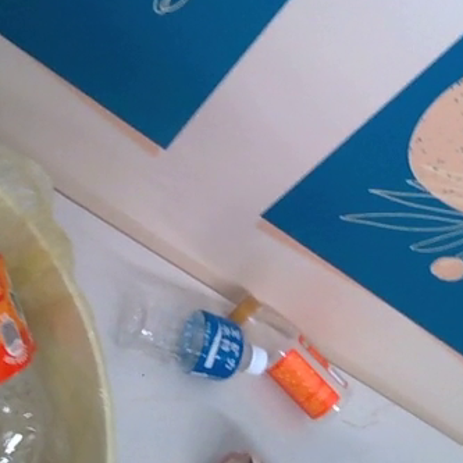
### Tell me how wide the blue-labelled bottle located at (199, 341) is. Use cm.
6.2 cm

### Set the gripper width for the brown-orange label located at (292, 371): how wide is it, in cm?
4.1 cm

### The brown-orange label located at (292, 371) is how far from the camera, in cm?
59.9 cm

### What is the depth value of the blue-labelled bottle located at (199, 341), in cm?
54.5 cm

